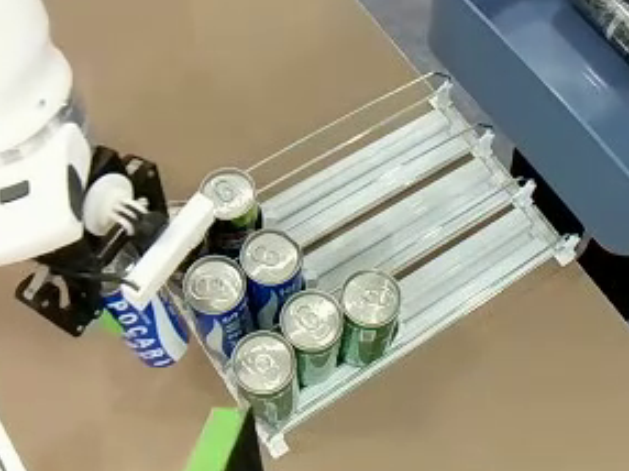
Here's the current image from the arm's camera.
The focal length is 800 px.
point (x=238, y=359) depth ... 62.7cm
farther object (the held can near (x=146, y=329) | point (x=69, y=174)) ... the held can near (x=146, y=329)
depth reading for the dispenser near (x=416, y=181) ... 85.0cm
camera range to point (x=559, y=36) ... 68.2cm
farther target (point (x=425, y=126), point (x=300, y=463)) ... point (x=425, y=126)
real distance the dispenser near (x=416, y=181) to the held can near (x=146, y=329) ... 35.7cm
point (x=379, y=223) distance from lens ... 82.8cm
